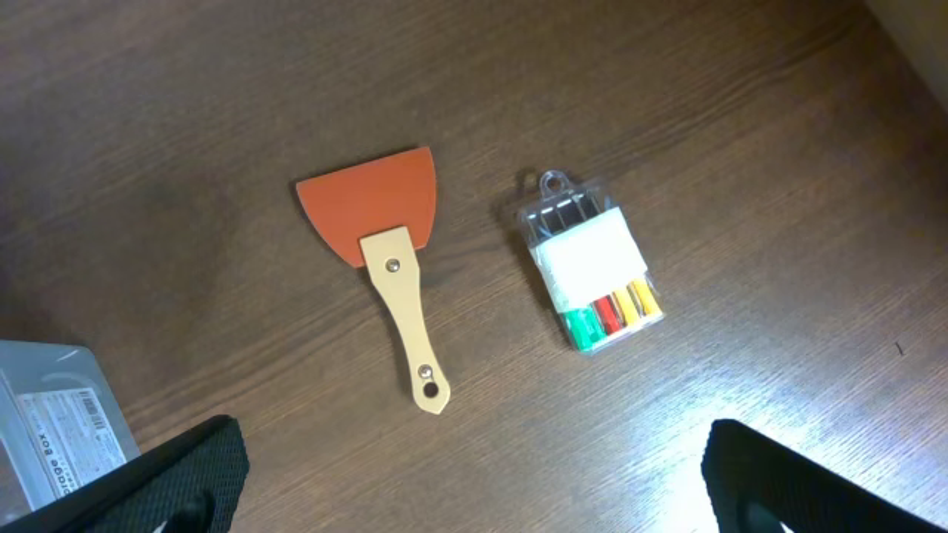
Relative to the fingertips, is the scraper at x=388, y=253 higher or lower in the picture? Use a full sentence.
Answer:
In the picture, the scraper at x=388, y=253 appears higher than the fingertips.
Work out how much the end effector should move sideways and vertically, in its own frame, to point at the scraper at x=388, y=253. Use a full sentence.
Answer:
The alignment correction needed for the scraper at x=388, y=253 in the gripper's frame is 5.8 cm left and 6.1 cm down.
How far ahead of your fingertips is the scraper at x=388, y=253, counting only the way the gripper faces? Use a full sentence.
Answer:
The remaining forward travel before the fingers are even with the scraper at x=388, y=253 is 23.5 cm.
